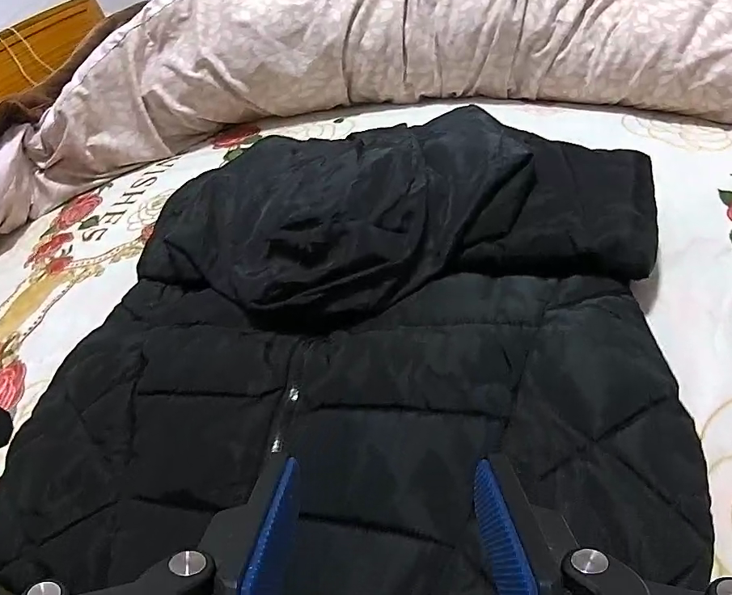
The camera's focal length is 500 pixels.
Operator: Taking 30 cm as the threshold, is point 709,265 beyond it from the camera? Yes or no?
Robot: Yes.
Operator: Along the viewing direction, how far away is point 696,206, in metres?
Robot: 0.438 m.
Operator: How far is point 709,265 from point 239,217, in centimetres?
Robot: 42.6 cm.
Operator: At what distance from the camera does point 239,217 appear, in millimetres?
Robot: 433 mm.
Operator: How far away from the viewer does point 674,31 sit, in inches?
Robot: 20.8 in.
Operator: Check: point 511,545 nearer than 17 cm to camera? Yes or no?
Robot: Yes.
